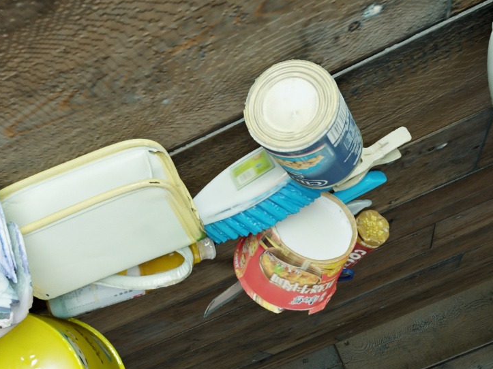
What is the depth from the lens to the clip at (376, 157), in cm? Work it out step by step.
Edges: (333, 186), (411, 138)
Physical size parallel to the image plane: about 10.3 cm
Apparent size = sqrt((411 - 333)^2 + (186 - 138)^2) = 92 px
Focal length: about 630 px
Distance from the camera = focal length * physical size / apparent size = 630 * 10.3 / 92 = 70.5 cm
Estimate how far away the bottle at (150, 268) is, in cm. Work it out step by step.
Edges: (51, 315), (215, 250)
Physical size parallel to the image plane: about 19.3 cm
Apparent size = sqrt((215 - 51)^2 + (315 - 250)^2) = 176 px
Distance from the camera = focal length * physical size / apparent size = 630 * 19.3 / 176 = 69.1 cm
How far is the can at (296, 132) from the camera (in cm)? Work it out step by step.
Edges: (257, 76), (352, 172)
Physical size parallel to the image plane: about 11.1 cm
Apparent size = sqrt((352 - 257)^2 + (172 - 76)^2) = 135 px
Distance from the camera = focal length * physical size / apparent size = 630 * 11.1 / 135 = 51.8 cm
